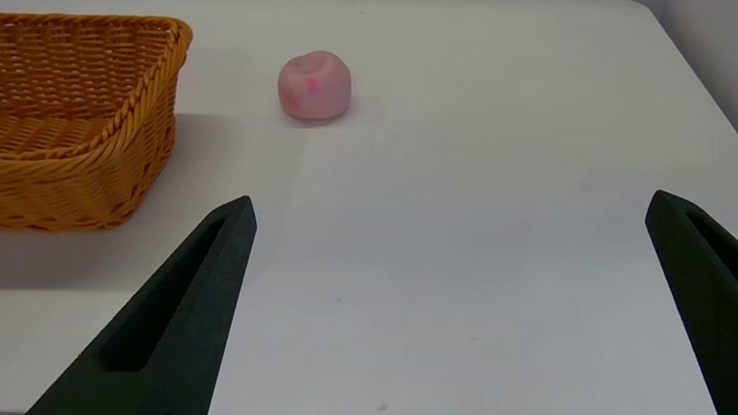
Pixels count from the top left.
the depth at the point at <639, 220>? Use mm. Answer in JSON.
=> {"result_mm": 355}
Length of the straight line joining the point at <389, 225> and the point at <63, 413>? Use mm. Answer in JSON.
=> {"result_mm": 299}
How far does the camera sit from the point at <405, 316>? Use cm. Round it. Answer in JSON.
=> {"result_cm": 30}
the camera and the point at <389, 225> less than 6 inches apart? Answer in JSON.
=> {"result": false}
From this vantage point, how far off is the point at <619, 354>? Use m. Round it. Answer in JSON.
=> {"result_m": 0.27}
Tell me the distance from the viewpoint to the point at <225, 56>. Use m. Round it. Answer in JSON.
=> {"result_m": 0.57}
